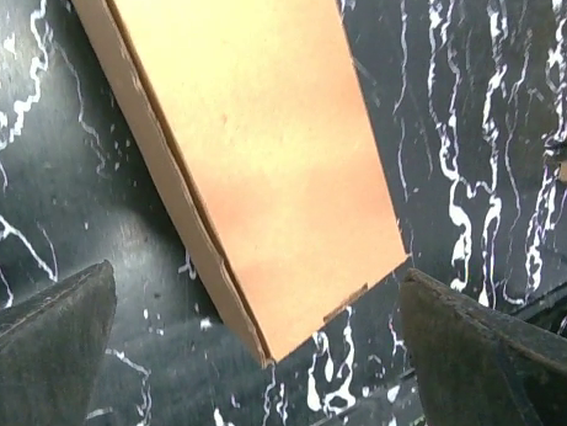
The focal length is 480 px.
Q: How far into the scene is the surface at <252, 88>, counting from the camera? Give it in meters.
A: 0.188 metres
Q: Compare the surface at <228, 349> with the surface at <151, 57>: which one is closer to the camera?
A: The surface at <151, 57>
Q: Compute the depth of the surface at <17, 318> in camera coordinates. Give it in meters.
A: 0.096 metres
